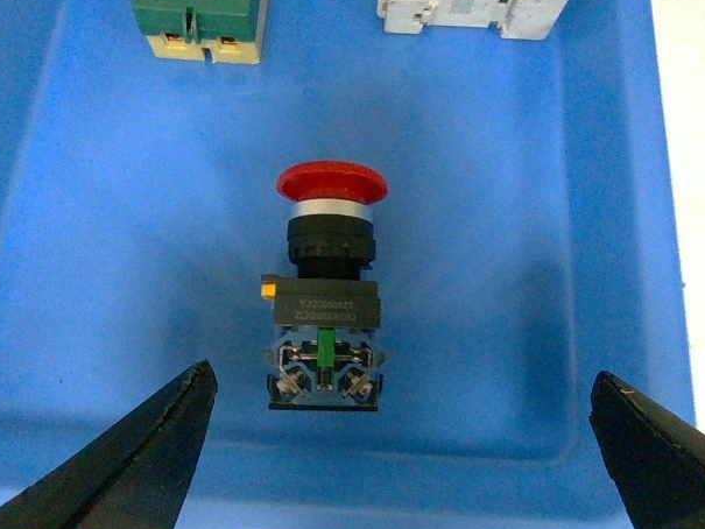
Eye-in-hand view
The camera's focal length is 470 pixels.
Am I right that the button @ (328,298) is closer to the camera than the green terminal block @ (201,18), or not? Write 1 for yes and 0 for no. 1
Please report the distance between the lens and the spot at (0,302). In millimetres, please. 166 millimetres
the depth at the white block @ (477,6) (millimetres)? 194 millimetres
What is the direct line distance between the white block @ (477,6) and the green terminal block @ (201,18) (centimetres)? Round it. 11 centimetres
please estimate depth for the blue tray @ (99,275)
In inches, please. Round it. 7 inches
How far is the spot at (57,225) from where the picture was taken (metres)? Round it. 0.17 metres
